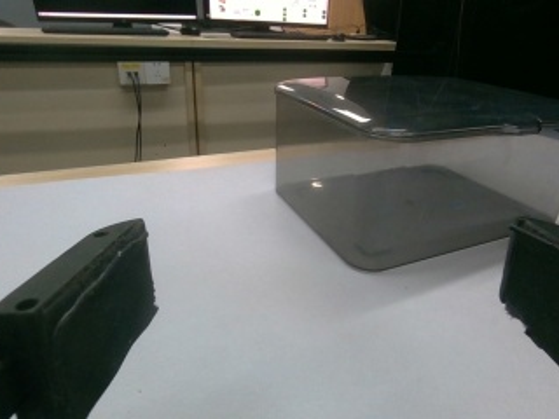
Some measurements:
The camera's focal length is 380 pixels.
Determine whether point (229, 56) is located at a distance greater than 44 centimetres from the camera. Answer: Yes
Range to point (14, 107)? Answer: Roughly 122.6 centimetres
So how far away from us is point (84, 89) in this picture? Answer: Roughly 128.1 centimetres
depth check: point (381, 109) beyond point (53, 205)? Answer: No
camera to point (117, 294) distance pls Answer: Roughly 7.5 centimetres
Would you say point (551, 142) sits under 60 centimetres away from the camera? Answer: Yes
